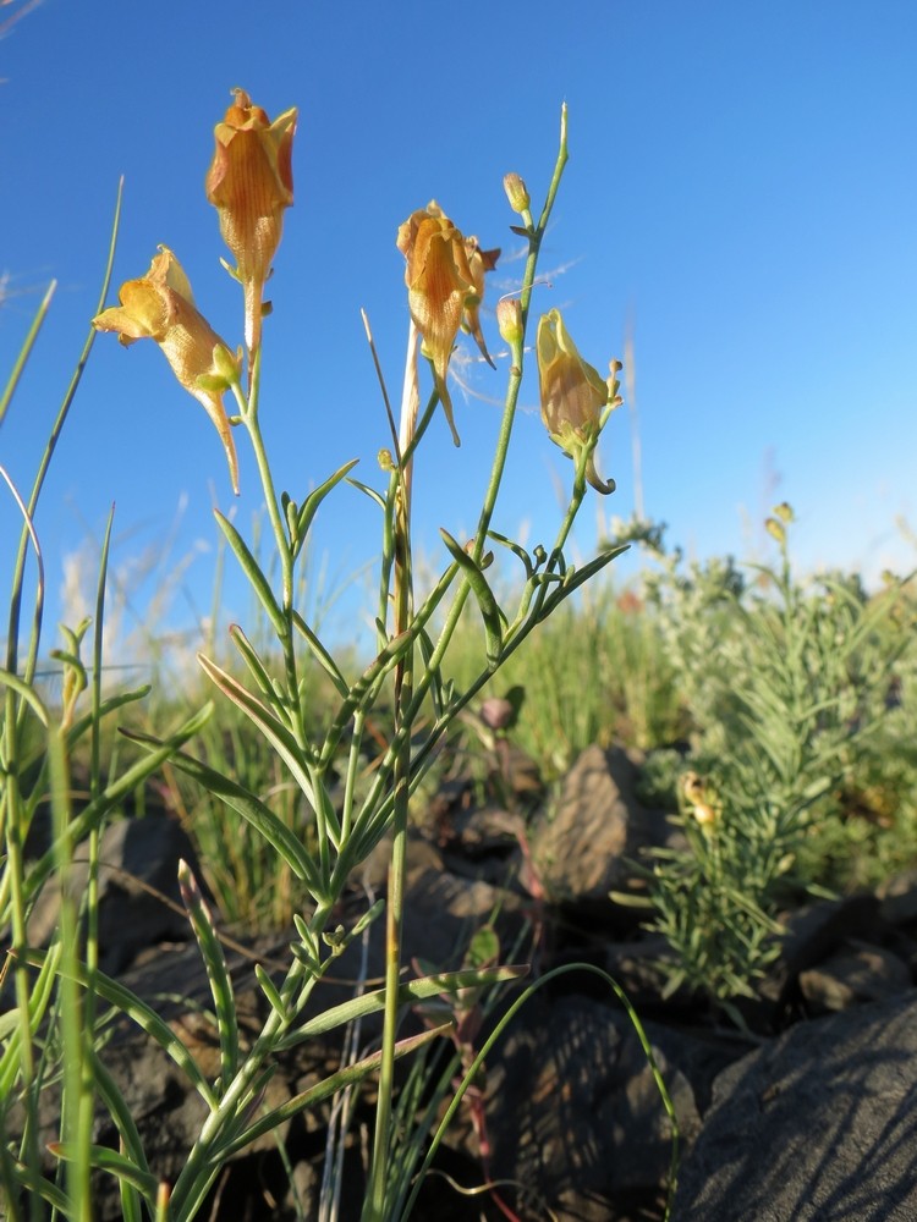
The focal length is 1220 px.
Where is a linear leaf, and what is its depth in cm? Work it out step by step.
Position in the image: (405, 998)
Endpoints: (278, 1045), (525, 964)
Span in the image = √((525 - 278)² + (1045 - 964)²) = 260 px
Actual span ≈ 3.0 cm
Depth = focal length × actual span / span in the image = 1220 × 3.0 / 260 = 14.1 cm
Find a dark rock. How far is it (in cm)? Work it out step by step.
Position in the image: (127, 890)
Endpoints: (33, 945), (185, 834)
Span in the image = √((185 - 33)² + (945 - 834)²) = 188 px
Actual span ≈ 5.6 cm
Depth = focal length × actual span / span in the image = 1220 × 5.6 / 188 = 36.3 cm
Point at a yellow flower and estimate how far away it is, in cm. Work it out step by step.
Position in the image: (251, 194)
Endpoints: (251, 99), (251, 351)
Span in the image = 351 - 99 = 252 px
Actual span ≈ 2.9 cm
Depth = focal length × actual span / span in the image = 1220 × 2.9 / 252 = 14.0 cm
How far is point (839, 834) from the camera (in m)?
0.380
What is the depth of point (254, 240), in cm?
14.2
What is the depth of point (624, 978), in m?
0.290
